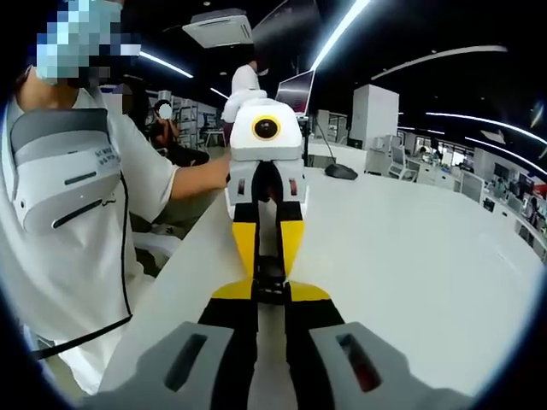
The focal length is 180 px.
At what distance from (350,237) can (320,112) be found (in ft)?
19.391

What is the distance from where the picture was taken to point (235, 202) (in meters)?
0.174

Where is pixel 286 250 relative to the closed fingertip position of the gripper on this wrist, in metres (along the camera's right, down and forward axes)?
(0.001, -0.015, 0.022)

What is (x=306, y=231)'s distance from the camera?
0.729 feet

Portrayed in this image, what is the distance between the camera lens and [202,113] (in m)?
5.323

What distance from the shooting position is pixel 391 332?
8.6 cm

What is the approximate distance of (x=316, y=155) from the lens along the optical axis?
78.32 inches

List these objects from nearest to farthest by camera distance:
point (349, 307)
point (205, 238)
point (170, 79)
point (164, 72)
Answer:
point (349, 307) → point (205, 238) → point (164, 72) → point (170, 79)

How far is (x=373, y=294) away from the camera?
4.96 inches

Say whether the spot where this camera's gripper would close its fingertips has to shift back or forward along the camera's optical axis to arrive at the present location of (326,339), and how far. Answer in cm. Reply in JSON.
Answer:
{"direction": "back", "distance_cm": 7.9}

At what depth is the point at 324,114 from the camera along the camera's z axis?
5107mm

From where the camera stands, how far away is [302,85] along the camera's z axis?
2.395 ft

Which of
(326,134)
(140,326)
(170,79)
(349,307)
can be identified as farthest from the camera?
(326,134)

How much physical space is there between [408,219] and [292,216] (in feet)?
0.863

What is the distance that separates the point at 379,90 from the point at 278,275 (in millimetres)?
5537

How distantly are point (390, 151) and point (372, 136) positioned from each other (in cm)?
103.3

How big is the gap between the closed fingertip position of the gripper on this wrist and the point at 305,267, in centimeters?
4.0

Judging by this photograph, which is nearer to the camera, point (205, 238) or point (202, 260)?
point (202, 260)

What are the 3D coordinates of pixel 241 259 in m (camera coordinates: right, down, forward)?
(-0.029, 0.054, 0.167)

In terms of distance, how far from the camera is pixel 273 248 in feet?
0.616

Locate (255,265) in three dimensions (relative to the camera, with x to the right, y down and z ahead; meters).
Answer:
(-0.014, 0.051, 0.141)

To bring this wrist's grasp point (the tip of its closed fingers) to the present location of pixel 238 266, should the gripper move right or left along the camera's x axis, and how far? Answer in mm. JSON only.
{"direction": "left", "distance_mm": 42}

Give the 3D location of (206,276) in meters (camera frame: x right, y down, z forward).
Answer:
(-0.057, 0.063, 0.141)

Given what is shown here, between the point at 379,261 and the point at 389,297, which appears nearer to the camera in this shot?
the point at 389,297

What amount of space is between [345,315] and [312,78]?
2.853 ft

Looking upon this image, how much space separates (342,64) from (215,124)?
176.66 inches

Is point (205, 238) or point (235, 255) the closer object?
point (235, 255)
